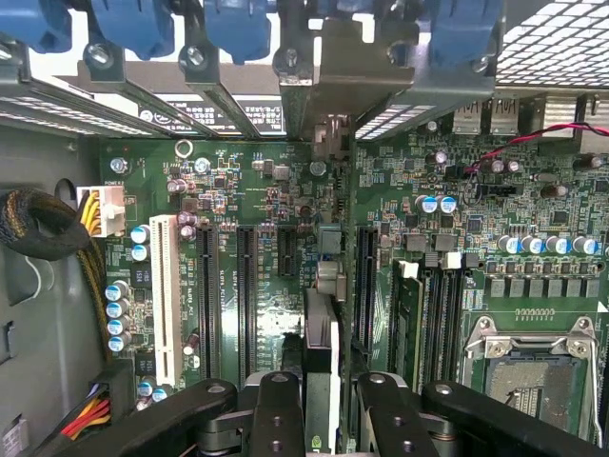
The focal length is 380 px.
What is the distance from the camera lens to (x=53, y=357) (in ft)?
0.542

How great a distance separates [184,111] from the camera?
4.90 inches

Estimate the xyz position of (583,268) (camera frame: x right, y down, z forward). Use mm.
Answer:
(151, 19, 200)

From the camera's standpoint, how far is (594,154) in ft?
0.597

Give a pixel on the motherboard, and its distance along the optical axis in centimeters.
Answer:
(256,191), 19.1 centimeters

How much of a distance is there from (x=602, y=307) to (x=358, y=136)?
169mm

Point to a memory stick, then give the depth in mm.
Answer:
[409, 314], 180 mm

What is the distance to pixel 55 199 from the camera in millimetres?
154

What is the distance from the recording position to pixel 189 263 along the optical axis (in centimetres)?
19.4

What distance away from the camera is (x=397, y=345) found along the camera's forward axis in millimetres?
198

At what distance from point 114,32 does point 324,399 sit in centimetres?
11.8

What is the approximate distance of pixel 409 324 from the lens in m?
0.180

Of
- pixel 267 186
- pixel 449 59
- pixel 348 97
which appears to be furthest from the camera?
pixel 267 186

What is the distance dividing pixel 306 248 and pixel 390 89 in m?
0.120

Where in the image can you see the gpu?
[322,338]

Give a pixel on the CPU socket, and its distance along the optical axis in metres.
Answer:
(532,362), 0.205 metres

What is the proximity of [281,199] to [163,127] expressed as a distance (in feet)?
0.216

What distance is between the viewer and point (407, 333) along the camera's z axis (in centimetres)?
18.3

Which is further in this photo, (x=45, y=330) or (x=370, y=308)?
(x=370, y=308)

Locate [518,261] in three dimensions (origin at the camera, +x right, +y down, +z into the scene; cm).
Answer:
(11.5, 1.5, 19.9)

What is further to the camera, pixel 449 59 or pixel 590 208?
pixel 590 208
